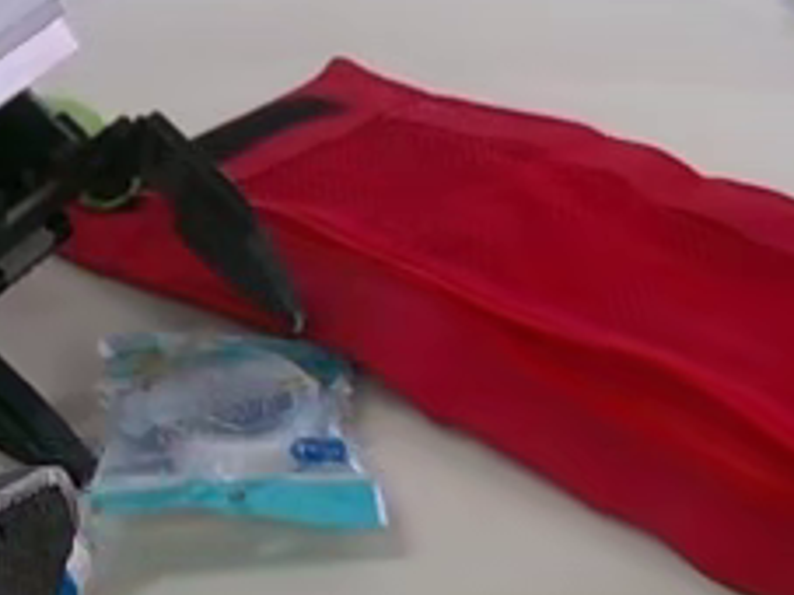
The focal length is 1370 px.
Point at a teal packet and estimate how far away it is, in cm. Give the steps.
Location: (225, 421)
Endpoints: (110, 422), (347, 437)
Size in the image = √((347 − 110)² + (437 − 422)²) = 237 px
Physical size ≈ 6.8 cm
Depth = focal length × physical size / size in the image = 1370 × 6.8 / 237 = 39.3 cm
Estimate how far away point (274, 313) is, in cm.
39.9
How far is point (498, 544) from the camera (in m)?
0.344
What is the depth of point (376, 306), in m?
0.407
